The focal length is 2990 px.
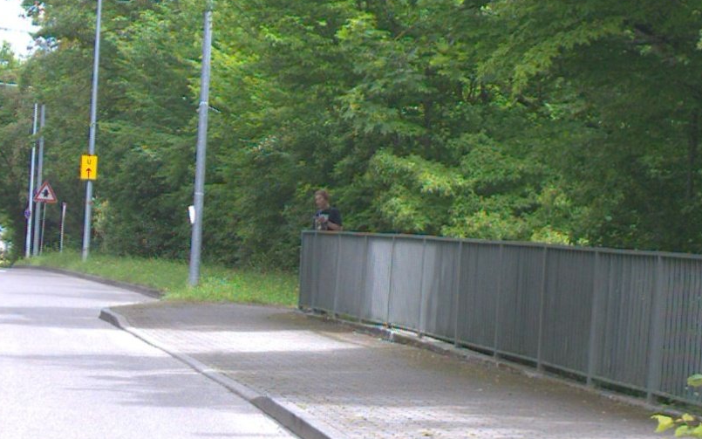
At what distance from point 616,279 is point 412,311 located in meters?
9.98

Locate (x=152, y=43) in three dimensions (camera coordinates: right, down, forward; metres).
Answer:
(-5.18, -4.57, 77.85)

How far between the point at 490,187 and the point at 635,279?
11.5 meters

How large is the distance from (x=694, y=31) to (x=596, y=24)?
0.85 metres

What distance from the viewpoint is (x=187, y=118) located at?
73.4 meters

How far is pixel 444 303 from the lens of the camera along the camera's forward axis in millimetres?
32203

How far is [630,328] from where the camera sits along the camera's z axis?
2362 centimetres

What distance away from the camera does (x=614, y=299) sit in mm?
24382

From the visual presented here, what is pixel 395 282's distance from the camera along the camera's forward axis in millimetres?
35481

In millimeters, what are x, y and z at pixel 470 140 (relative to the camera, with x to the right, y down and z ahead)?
(1447, -954, 36333)

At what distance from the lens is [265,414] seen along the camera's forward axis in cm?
2141

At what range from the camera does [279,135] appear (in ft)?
196

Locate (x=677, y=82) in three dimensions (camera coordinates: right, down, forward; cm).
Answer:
(262, -109, 2425)

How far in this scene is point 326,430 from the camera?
19.5m

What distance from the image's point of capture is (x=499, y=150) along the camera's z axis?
1398 inches
